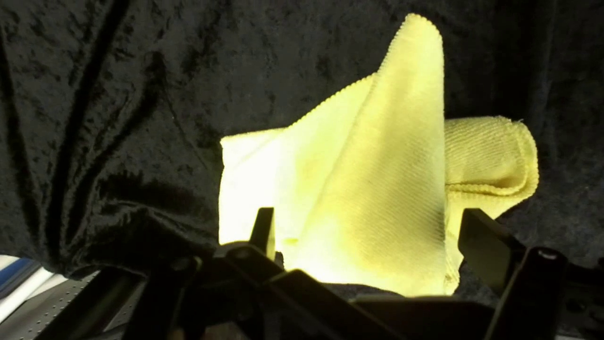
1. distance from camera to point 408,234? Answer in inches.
6.5 inches
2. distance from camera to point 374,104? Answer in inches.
6.6 inches
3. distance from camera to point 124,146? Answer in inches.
9.6 inches
